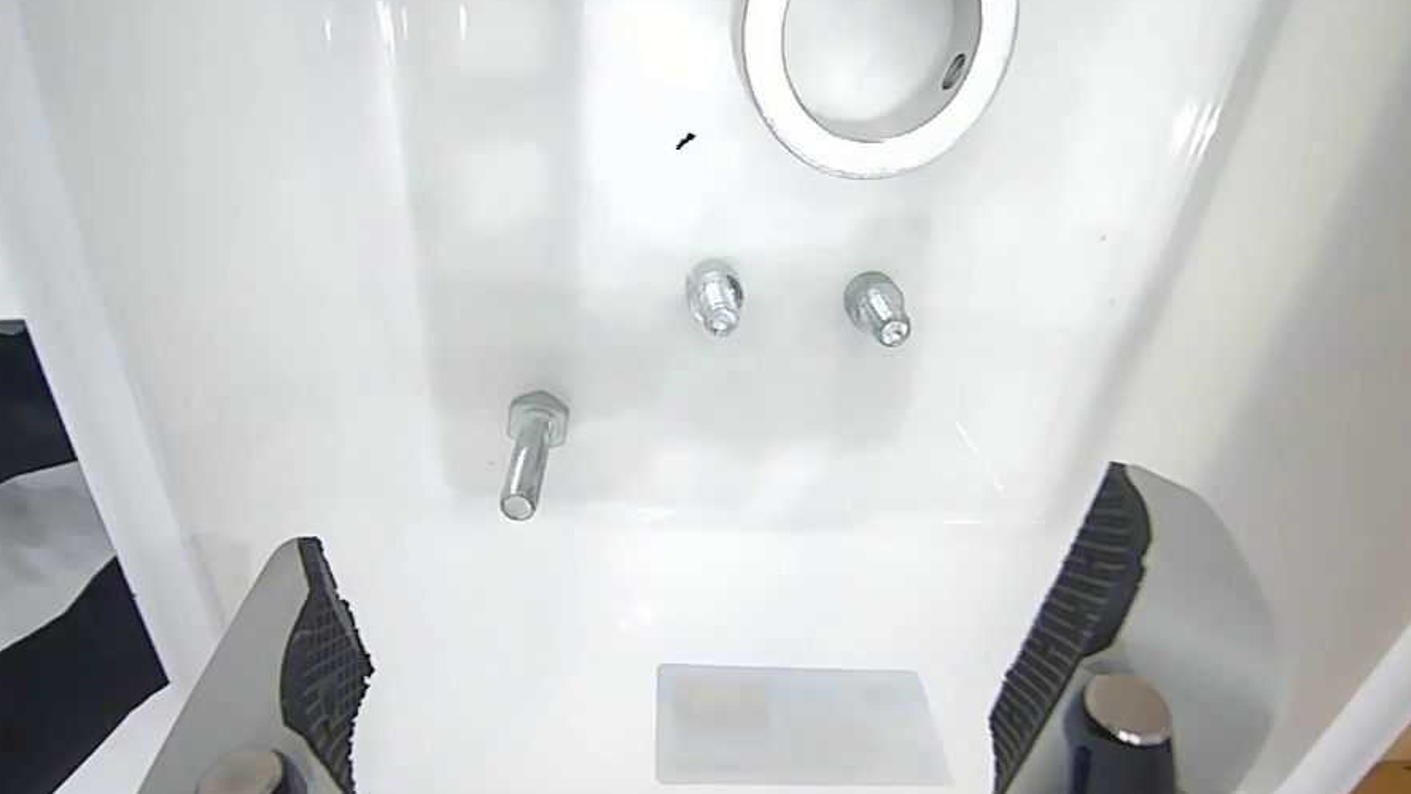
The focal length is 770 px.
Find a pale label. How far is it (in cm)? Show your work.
Location: (799, 724)
Endpoints: (656, 724), (936, 729)
Size in the image = sqrt((936 - 656)^2 + (729 - 724)^2) = 280 px
True size ≈ 6.2 cm
Distance from the camera = focal length * true size / size in the image = 770 * 6.2 / 280 = 17.1 cm
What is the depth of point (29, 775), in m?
0.699
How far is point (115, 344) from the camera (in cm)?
7.9
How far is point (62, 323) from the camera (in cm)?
7.5
